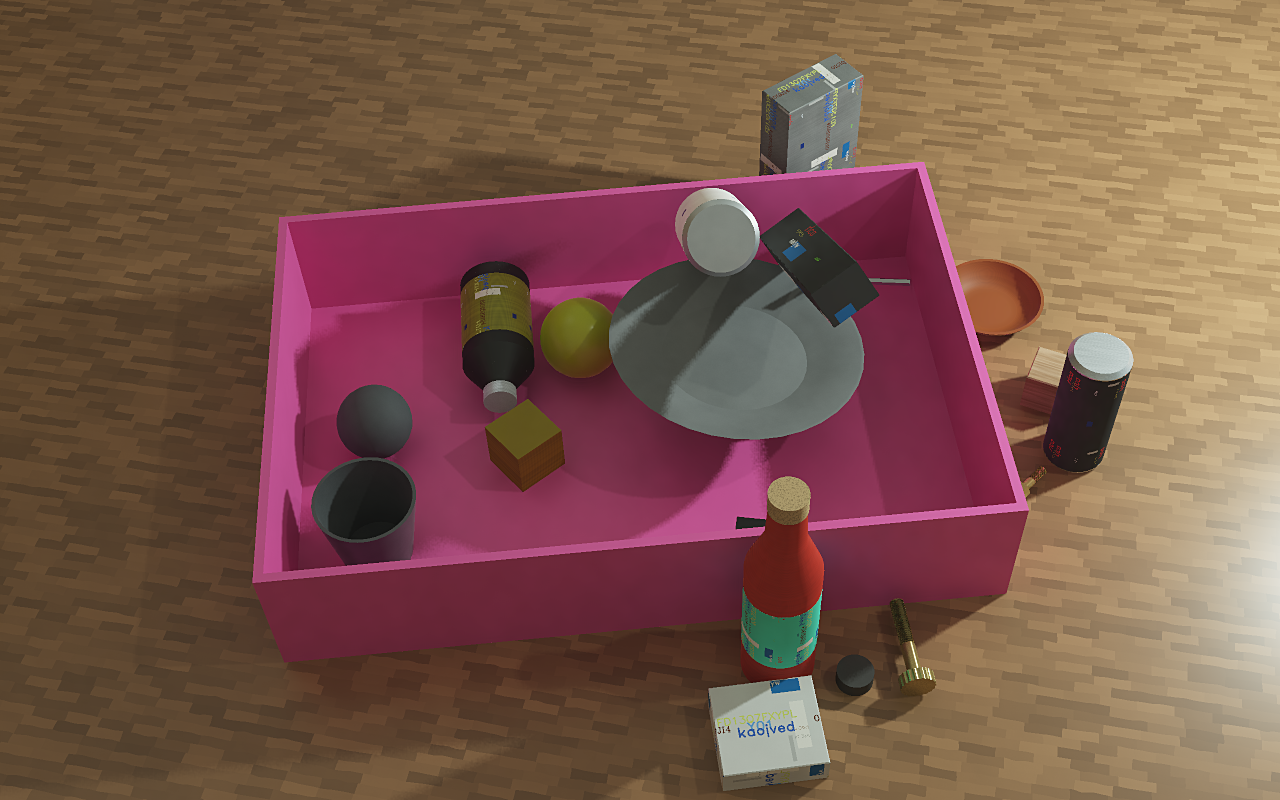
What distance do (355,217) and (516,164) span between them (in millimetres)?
263

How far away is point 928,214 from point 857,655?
1.388ft

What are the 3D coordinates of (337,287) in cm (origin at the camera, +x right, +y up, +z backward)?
(-29.1, 10.8, -154.0)

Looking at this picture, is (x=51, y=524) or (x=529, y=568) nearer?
(x=529, y=568)

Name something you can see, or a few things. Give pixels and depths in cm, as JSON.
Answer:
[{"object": "can", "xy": [717, 232], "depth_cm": 135.1}]

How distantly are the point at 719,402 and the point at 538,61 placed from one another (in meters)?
0.59

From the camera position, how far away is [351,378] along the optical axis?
1.50 meters

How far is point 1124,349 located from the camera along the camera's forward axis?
1.32 m

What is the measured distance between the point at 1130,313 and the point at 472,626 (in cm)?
69.8

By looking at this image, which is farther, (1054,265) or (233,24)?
(233,24)

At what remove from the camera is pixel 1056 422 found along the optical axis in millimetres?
1378

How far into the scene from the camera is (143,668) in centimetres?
131.4

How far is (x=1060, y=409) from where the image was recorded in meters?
1.36

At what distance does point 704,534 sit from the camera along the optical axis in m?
1.24

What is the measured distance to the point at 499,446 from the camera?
139.4 cm

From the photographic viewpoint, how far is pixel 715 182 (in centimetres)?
148.4

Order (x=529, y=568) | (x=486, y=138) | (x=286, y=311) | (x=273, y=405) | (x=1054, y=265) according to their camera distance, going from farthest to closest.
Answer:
(x=486, y=138)
(x=1054, y=265)
(x=286, y=311)
(x=273, y=405)
(x=529, y=568)

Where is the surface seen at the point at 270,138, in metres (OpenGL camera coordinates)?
(-0.398, 0.282, -1.723)
